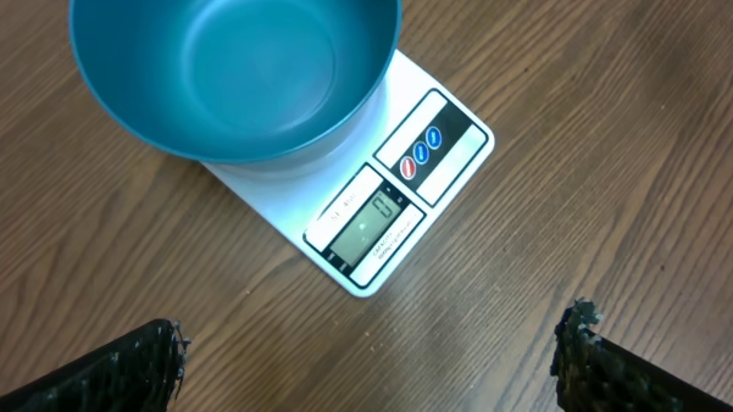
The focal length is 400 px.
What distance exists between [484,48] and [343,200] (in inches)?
6.62

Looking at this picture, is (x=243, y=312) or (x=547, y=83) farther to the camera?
(x=547, y=83)

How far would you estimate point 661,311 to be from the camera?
280mm

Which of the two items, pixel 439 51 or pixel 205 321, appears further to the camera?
pixel 439 51

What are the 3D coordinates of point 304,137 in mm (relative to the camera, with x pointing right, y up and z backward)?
(-39, 43, -248)

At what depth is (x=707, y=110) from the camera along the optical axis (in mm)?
305

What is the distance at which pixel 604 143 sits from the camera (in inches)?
11.77

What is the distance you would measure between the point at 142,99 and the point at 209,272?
4.78 inches

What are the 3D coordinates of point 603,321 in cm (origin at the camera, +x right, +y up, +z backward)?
(16.9, -8.2, -27.8)

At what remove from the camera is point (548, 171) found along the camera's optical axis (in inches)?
11.59

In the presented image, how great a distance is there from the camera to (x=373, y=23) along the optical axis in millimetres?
237

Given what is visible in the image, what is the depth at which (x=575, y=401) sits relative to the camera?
90mm

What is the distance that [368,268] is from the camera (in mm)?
265

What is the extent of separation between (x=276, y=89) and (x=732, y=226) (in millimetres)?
348

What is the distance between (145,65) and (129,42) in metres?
0.015

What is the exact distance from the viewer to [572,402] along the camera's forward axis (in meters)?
0.090
